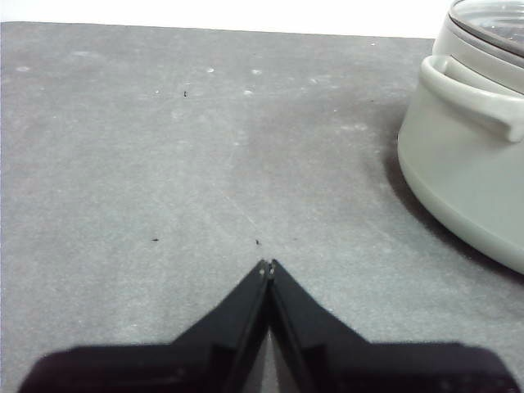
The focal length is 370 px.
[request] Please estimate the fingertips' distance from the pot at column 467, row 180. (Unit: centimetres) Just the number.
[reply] 17.1
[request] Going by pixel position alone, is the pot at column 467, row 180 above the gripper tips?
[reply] yes
